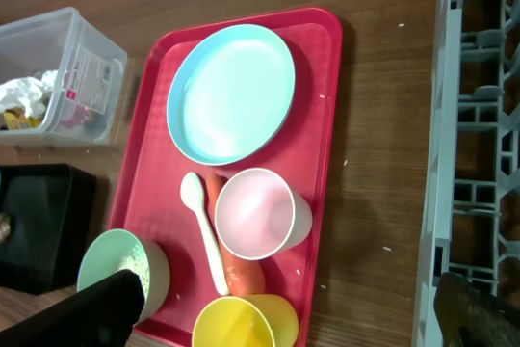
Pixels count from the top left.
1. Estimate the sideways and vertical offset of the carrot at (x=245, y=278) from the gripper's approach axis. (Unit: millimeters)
41 millimeters to the left and 149 millimeters down
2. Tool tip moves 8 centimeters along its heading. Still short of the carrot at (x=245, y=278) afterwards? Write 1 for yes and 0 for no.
1
